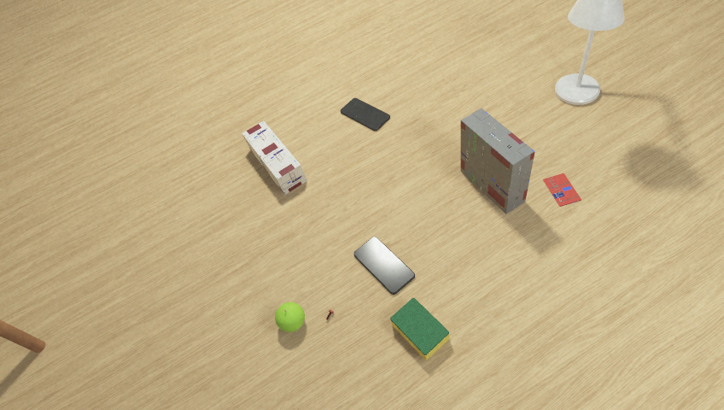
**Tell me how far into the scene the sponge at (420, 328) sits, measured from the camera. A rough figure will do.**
about 97cm

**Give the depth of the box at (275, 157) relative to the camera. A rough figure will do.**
about 126cm

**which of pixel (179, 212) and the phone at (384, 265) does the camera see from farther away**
pixel (179, 212)

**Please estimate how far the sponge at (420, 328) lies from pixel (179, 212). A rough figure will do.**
about 73cm

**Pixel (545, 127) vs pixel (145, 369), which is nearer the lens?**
pixel (145, 369)

